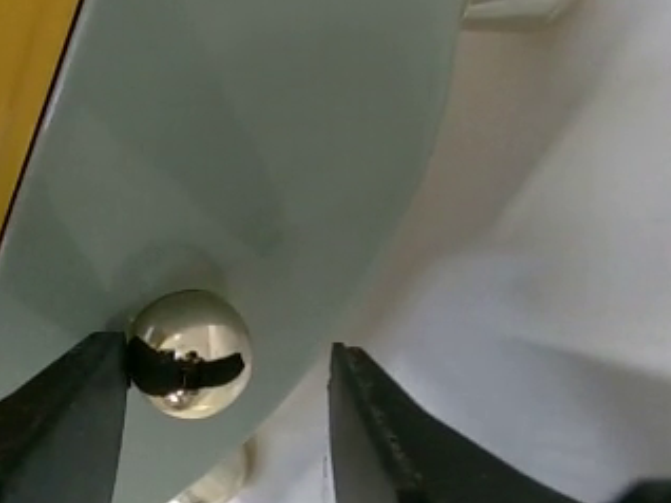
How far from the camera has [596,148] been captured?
156mm

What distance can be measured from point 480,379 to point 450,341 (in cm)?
1.1

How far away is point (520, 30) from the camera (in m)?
0.169

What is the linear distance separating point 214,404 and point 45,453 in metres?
0.051

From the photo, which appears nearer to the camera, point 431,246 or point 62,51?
point 62,51

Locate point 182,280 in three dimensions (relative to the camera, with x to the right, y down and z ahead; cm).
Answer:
(-2.6, 0.5, 13.8)

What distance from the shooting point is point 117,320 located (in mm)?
138

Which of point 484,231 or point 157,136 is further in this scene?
point 484,231

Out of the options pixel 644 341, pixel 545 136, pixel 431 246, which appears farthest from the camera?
pixel 431 246

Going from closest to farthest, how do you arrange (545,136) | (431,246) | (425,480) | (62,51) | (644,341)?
(425,480)
(62,51)
(644,341)
(545,136)
(431,246)

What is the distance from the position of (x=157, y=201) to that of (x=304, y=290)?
36 millimetres

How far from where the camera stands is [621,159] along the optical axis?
0.495 feet

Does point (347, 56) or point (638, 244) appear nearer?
point (347, 56)

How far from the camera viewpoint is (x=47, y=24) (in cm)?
10.5

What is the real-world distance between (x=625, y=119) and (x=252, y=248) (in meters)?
0.070

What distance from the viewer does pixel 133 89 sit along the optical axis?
4.53 inches

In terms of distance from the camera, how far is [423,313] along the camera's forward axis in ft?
0.615

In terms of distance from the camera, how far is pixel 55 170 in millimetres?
118

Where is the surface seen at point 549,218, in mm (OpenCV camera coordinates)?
(40, -6, 162)

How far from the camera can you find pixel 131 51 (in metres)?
0.112

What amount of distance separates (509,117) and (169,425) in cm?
9.2

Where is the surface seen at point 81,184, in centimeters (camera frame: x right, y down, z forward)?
(-3.8, -1.0, 12.1)

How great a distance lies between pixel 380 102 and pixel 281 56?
0.067 feet
